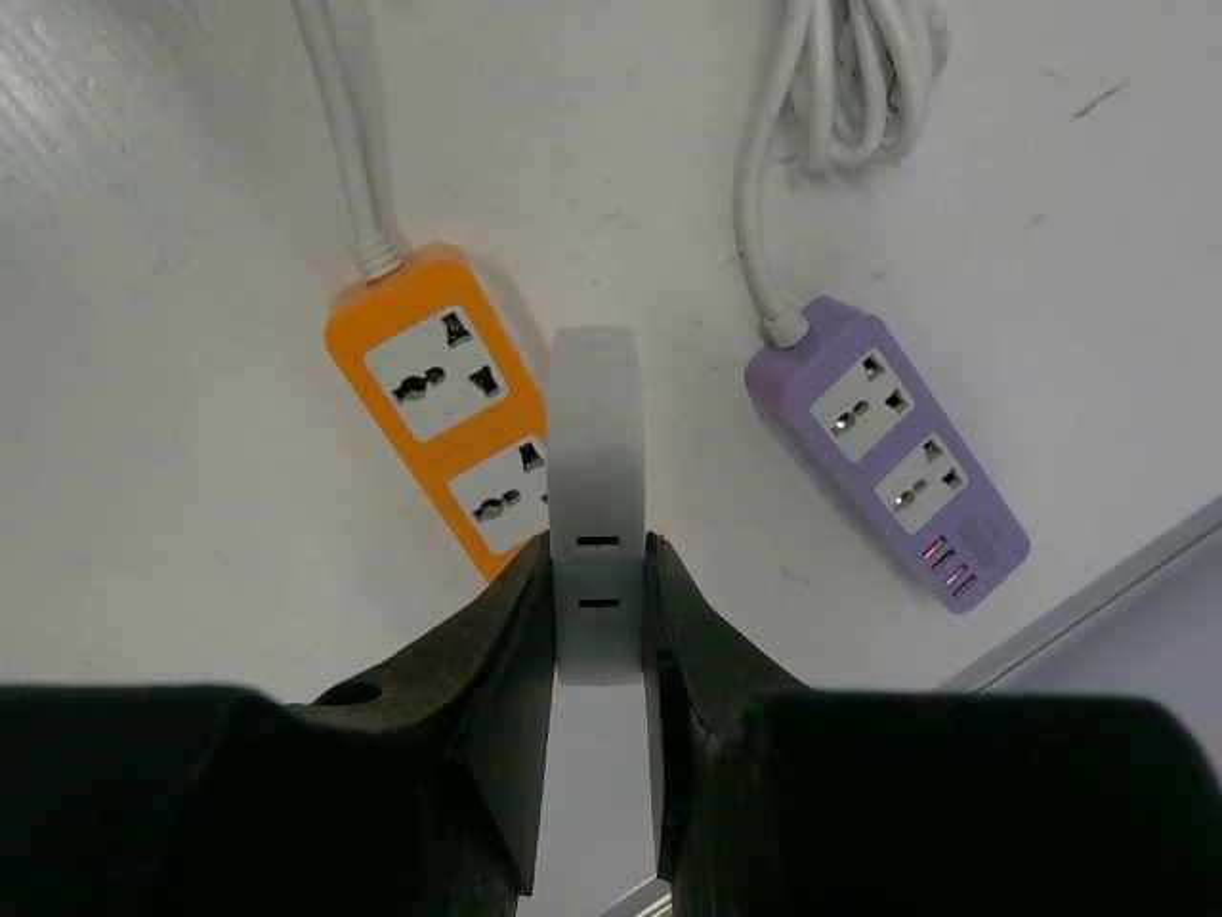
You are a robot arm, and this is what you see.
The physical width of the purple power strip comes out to 0.049 metres.
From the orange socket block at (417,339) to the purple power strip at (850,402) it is 0.157 metres.
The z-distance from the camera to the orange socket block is 0.226 metres.
